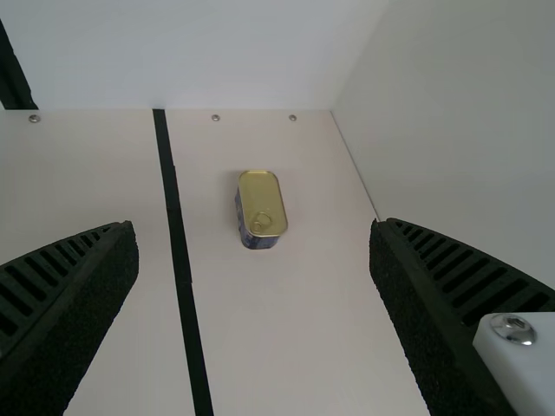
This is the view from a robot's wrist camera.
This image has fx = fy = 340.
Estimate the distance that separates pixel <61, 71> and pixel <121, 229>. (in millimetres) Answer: 455mm
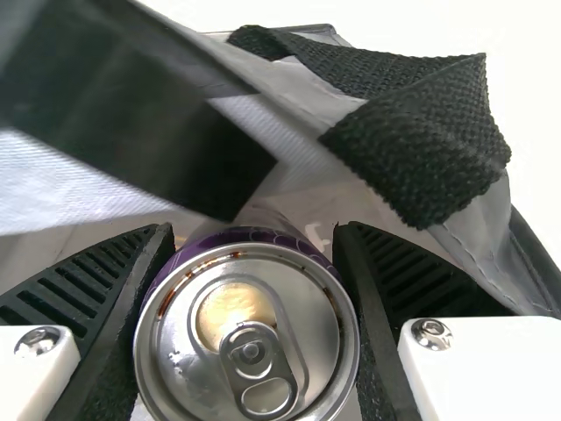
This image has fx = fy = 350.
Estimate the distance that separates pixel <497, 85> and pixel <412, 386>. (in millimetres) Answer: 340mm
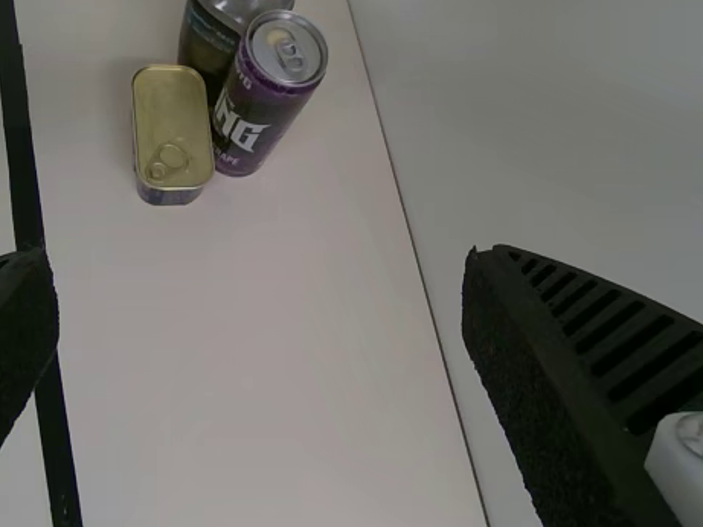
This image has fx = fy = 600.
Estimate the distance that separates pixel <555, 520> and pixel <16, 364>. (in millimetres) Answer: 80mm
